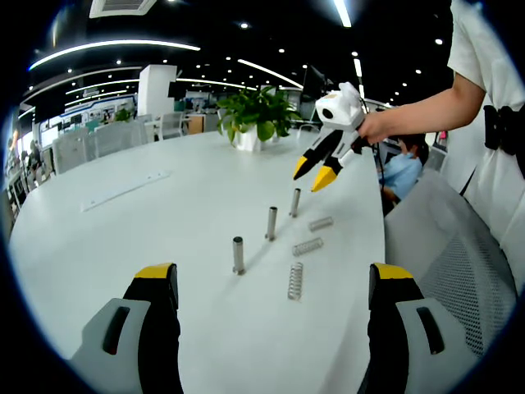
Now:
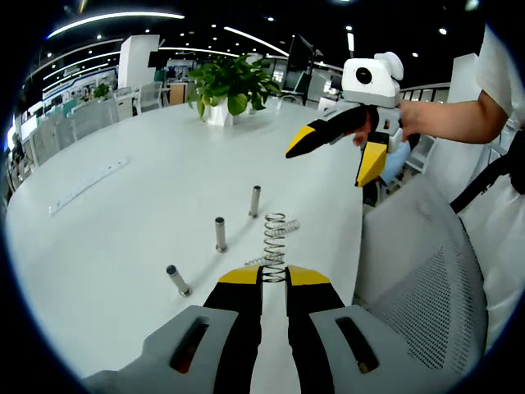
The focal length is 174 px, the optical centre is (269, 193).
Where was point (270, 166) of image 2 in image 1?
[300, 182]
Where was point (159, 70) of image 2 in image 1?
[178, 100]
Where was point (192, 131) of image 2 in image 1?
[224, 154]
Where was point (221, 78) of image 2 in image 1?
[249, 107]
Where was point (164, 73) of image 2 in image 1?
[183, 103]
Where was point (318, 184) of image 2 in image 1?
[343, 195]
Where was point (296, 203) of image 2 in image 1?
[326, 209]
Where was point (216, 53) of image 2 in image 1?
[231, 86]
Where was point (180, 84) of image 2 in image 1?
[198, 116]
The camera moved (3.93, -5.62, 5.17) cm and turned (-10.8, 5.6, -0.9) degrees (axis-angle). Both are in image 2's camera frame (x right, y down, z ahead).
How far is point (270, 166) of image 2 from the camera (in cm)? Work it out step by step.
Same point in image 1: (300, 182)
Lens distortion: small
With the camera's turn undone = (300, 182) rotated by (10.8, -5.6, 0.9) degrees = (284, 149)
Shift in y = 149 − 166 = -17 px
Pixels from centre = 149 − 193 = -44 px
Depth = (focal length × move down − pixels from centre × move ahead) / shift = (174 × (-5.62) − (-44) × 5.17) / (-17) = (-977.88 − (-227.48)) / (-17) = -750.4 / (-17) = 44.1 cm
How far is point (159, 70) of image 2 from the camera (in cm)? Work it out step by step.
Same point in image 1: (178, 100)
Lens distortion: too large to triangulate
Estimated depth ≈ 250.9 cm
